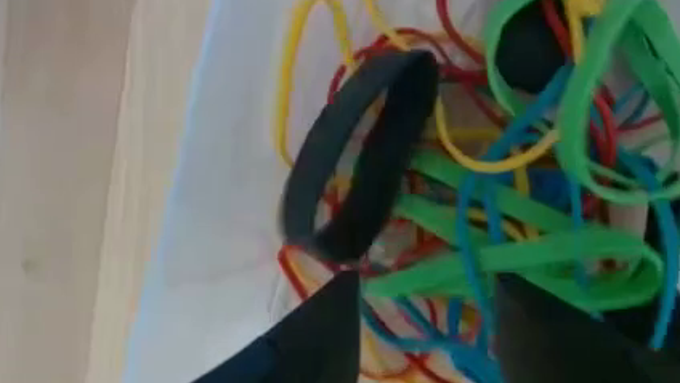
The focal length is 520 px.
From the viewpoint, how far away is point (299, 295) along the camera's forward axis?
0.179 meters

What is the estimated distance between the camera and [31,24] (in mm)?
192

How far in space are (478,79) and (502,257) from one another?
0.182ft

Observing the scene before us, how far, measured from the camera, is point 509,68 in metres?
0.137

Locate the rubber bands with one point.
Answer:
(520, 217)

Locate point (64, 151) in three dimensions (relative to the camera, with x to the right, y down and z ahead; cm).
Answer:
(-10.2, -1.5, 19.7)

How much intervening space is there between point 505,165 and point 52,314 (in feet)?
0.606

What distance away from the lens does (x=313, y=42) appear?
0.558 ft

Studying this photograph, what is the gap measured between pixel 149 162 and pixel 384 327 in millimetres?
102

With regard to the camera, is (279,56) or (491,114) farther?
(279,56)

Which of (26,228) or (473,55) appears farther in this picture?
(26,228)

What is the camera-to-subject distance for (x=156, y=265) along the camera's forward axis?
0.196 m

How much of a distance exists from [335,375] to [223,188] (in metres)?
0.121

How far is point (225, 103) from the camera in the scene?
0.594 feet

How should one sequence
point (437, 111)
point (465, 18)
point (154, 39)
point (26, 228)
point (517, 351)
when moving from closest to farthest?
point (517, 351) < point (437, 111) < point (465, 18) < point (154, 39) < point (26, 228)

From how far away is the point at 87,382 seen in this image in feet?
0.691

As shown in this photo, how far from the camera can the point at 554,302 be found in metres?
0.087

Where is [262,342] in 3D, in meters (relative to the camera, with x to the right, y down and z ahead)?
(-0.011, 0.021, 0.073)
